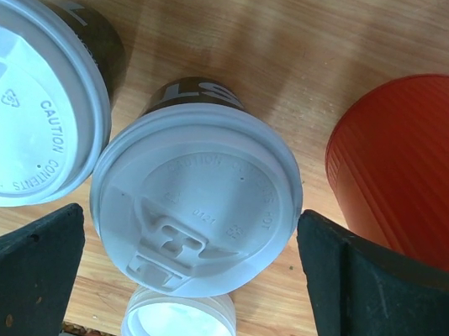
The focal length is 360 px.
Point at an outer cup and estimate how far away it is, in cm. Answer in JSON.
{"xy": [196, 201], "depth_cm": 12.9}
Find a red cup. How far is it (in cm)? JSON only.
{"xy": [446, 163], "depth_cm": 14.2}
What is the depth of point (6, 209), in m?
0.286
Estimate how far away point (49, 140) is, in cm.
13.2
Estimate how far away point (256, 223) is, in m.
0.135
